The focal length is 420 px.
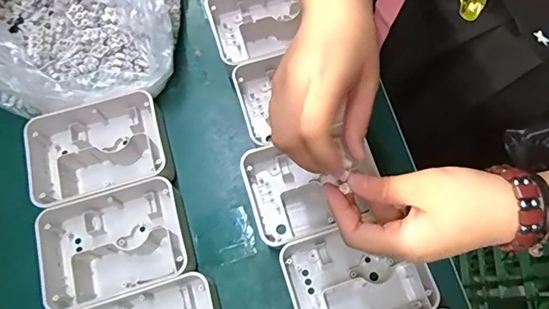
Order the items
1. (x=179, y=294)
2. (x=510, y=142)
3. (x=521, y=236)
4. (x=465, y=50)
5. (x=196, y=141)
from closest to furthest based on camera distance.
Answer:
(x=521, y=236)
(x=510, y=142)
(x=465, y=50)
(x=179, y=294)
(x=196, y=141)

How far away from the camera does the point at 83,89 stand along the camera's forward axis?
1.478ft

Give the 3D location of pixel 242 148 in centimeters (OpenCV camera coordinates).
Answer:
(-3.4, -0.6, 47.1)

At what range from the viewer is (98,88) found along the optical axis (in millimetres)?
452

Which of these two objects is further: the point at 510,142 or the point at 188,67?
the point at 188,67

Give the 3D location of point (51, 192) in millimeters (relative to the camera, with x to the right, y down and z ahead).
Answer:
(-225, 39, 450)

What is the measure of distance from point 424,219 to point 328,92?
0.094 m

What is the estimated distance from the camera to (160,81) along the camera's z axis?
1.493 ft

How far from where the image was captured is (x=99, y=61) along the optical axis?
476mm

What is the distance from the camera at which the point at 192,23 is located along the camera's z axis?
523 mm

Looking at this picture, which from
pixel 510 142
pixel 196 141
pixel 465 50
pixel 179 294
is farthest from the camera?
pixel 196 141

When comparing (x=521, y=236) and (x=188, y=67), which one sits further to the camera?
(x=188, y=67)

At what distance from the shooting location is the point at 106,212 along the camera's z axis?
446 mm

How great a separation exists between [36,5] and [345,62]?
0.435 metres

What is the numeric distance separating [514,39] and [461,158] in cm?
11.7

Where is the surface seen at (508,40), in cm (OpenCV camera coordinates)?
(18.3, -8.9, 32.0)

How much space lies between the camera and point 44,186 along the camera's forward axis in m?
0.450

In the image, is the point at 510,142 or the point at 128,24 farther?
the point at 128,24

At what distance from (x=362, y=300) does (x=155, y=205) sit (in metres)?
0.229

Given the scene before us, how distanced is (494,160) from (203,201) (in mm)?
289

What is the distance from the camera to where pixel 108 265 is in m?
0.428

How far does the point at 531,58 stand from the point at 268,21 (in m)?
0.273

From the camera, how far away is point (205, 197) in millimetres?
455
